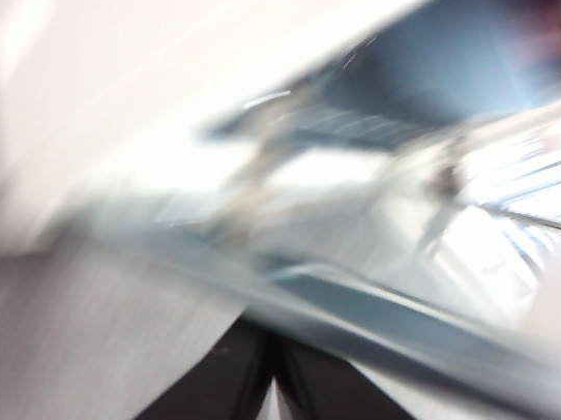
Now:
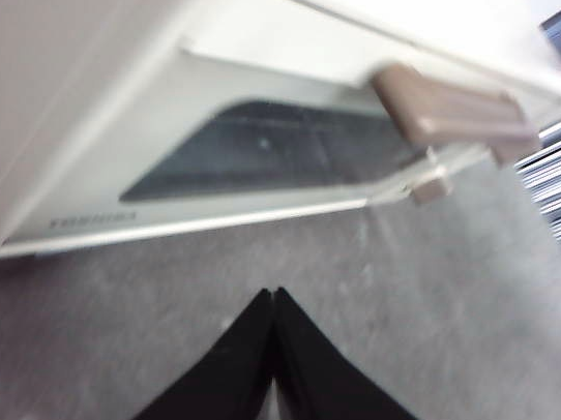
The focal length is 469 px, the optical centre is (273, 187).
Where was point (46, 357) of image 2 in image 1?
[63, 355]
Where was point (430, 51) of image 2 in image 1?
out of view
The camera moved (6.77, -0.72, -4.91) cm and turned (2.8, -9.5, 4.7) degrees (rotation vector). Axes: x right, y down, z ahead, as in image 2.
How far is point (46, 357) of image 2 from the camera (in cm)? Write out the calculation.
Same point in image 1: (63, 355)
Lens distortion: small
Without the rotation = (63, 355) rotated by (-2.8, 9.5, -4.7) degrees = (162, 384)
Shift in x = 162 - 46 = 116 px
Pixels from centre = 162 - 273 = -111 px
Depth = (focal length * move right - pixels from centre * move ahead) / shift = (469 * 6.77 - (-111) * (-4.91)) / 116 = (3175.13 - 545.01) / 116 = 2630.12 / 116 = 22.7 cm
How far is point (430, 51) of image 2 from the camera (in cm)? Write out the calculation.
Same point in image 1: out of view, so can't triangulate
Depth by eye ~ 16.3 cm
